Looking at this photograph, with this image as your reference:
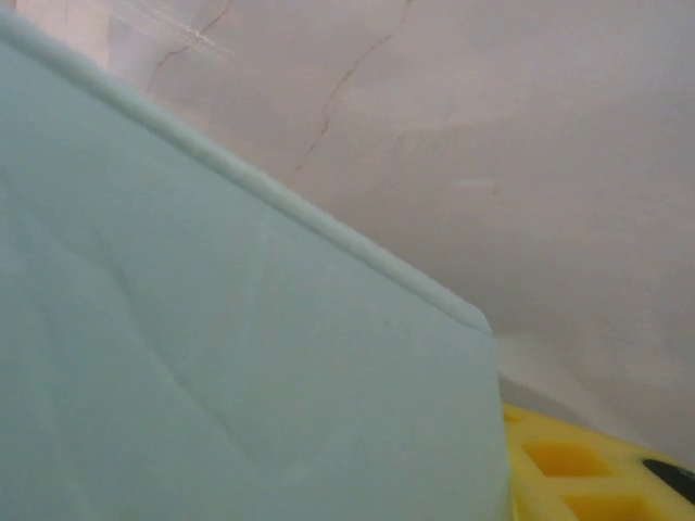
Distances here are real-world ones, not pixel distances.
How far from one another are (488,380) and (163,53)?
27.1 cm

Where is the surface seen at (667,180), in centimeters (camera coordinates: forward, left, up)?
(9.4, -7.2, 1.8)

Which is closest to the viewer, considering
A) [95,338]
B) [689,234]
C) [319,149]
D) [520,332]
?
[95,338]

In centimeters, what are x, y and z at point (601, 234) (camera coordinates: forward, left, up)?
(10.2, -6.1, 0.6)

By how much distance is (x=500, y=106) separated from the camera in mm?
121

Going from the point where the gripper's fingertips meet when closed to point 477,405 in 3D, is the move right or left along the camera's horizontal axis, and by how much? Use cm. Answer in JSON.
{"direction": "right", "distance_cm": 2.1}

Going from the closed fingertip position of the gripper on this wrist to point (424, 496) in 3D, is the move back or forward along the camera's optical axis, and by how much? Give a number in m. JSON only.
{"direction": "back", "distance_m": 0.036}

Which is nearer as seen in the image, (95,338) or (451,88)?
(95,338)

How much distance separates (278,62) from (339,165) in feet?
0.215

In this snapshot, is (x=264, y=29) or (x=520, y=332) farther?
(x=264, y=29)

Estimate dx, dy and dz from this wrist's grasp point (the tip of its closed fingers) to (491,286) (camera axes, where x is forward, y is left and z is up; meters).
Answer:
(0.023, -0.039, 0.027)

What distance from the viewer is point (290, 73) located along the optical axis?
180mm

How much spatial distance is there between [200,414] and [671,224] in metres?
0.102

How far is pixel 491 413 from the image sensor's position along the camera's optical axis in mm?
72

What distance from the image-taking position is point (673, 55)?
0.315 feet

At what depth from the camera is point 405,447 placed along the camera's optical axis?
0.197 feet

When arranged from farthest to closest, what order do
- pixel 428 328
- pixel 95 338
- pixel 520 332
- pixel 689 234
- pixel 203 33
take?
pixel 203 33 → pixel 520 332 → pixel 689 234 → pixel 428 328 → pixel 95 338

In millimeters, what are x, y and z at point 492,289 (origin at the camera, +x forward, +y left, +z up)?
(117, -40, -8)

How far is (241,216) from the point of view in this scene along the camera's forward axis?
5.7 centimetres

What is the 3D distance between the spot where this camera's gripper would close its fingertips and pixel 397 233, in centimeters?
6.3

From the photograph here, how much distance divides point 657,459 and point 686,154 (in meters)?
0.066

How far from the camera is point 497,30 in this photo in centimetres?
12.3

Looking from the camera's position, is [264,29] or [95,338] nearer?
[95,338]

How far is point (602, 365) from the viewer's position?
3.89 inches

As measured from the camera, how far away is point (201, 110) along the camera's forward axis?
22.3 centimetres

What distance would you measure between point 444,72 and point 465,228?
5.1cm

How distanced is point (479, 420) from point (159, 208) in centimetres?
5.8
